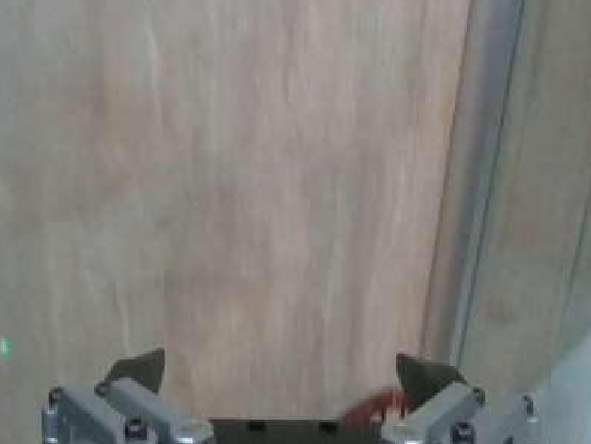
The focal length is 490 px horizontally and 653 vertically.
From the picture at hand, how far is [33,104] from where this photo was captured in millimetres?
261

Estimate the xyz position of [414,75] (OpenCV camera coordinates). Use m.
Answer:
(0.111, -0.102, 0.460)

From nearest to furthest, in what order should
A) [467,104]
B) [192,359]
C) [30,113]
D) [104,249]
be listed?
[30,113]
[104,249]
[192,359]
[467,104]

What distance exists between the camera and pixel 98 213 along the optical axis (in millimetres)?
301

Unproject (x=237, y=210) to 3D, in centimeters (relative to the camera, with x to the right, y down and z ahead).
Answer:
(-4.4, -0.7, 37.1)

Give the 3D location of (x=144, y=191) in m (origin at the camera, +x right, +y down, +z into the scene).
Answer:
(-0.100, -0.015, 0.318)

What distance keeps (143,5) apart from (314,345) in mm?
286

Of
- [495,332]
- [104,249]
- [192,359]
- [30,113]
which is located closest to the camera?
[30,113]

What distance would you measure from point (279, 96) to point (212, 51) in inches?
2.56

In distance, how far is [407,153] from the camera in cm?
48.4

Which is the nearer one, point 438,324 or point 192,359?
point 192,359

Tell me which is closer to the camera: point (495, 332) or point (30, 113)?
point (30, 113)

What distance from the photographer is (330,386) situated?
1.656 ft

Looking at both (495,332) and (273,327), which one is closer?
(273,327)

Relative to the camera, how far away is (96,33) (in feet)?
0.89

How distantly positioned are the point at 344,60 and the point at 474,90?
18.5 cm

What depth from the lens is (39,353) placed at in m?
0.30

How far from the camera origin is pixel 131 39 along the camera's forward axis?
286mm

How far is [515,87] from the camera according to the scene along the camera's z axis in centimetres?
50.4

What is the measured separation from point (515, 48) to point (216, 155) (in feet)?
1.06

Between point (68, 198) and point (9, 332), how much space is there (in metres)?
0.07

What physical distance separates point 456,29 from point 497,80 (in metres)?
0.06

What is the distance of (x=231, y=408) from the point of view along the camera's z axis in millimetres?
424
